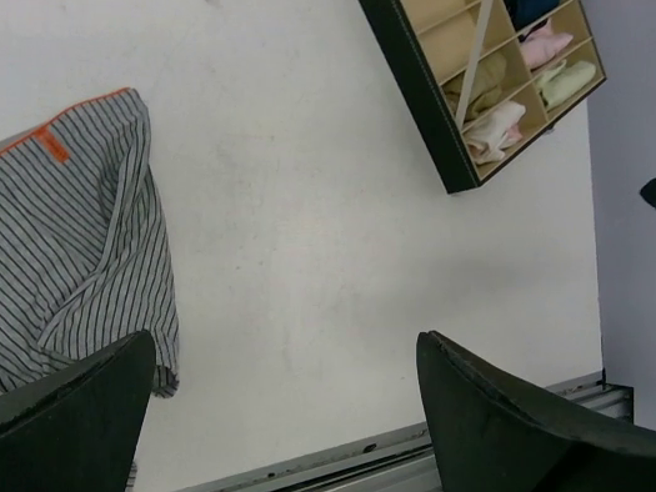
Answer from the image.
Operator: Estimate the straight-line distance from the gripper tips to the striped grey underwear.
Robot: ~30.0 cm
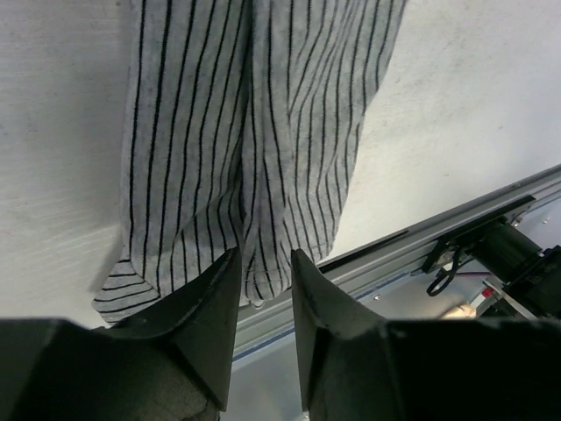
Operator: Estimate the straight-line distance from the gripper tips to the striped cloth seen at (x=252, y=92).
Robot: ~6.6 cm
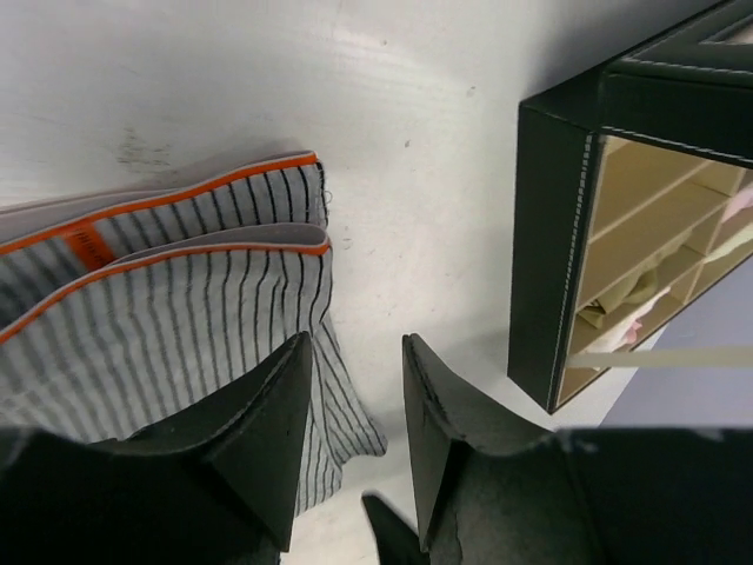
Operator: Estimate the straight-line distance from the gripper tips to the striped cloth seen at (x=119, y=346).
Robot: ~9.3 cm
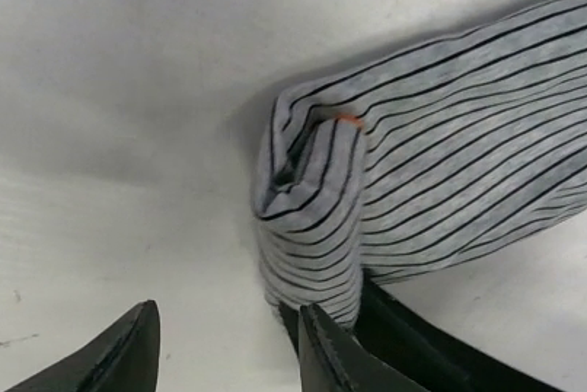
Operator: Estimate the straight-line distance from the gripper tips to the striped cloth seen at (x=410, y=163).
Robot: ~8.6 cm
